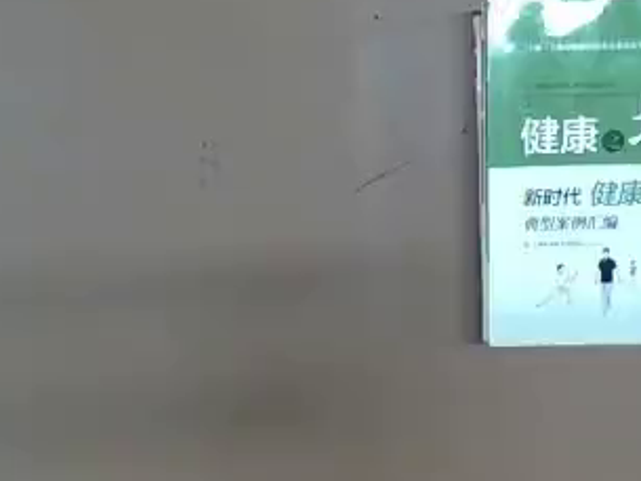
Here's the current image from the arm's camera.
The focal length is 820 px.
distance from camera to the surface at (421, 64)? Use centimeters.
59.6cm.

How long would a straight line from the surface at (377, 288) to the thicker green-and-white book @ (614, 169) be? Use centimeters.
19.4cm.

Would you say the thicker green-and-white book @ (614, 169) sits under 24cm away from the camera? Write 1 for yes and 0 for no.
0

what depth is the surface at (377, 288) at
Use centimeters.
62.0cm.

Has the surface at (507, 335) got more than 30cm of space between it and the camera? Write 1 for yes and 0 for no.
1

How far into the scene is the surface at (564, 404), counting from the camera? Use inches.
24.1in.

